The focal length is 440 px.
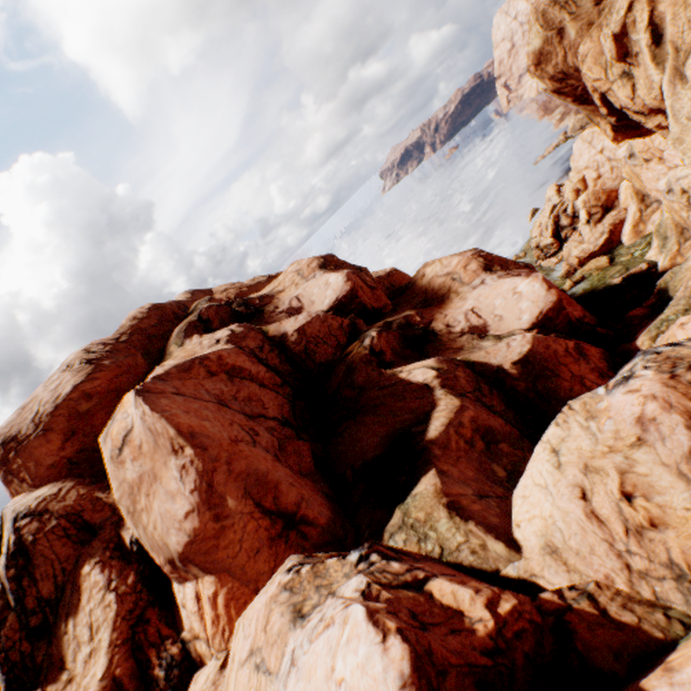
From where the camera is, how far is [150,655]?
71.5 ft

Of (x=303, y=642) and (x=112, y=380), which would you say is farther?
(x=112, y=380)

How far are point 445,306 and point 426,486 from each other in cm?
2164

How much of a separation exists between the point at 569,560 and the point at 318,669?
297 inches

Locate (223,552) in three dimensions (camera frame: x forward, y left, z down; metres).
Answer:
(19.16, 5.45, 9.28)

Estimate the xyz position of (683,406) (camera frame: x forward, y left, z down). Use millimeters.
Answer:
(11928, -8963, 1664)

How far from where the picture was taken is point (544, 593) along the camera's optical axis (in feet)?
38.1

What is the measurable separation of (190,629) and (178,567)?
12.7 feet

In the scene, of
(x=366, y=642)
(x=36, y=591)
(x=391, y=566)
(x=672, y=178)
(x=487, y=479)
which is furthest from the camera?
(x=672, y=178)

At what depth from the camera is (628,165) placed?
150 feet

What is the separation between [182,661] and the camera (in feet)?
70.2

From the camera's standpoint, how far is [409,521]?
54.3 ft

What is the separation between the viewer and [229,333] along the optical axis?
3302 centimetres

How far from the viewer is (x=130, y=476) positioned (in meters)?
22.1

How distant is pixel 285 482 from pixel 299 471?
10.4ft

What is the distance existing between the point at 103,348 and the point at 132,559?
18.3 metres

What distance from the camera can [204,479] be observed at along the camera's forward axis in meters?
19.1

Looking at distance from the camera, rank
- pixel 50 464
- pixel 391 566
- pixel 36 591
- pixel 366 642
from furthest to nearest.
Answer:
1. pixel 50 464
2. pixel 36 591
3. pixel 391 566
4. pixel 366 642

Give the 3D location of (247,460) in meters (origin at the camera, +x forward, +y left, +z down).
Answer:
(20.46, 4.67, 5.47)

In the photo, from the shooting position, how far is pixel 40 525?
2603 cm

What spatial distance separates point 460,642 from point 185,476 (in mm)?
14185

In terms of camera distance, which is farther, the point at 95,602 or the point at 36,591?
the point at 36,591

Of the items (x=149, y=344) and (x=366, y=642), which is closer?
(x=366, y=642)
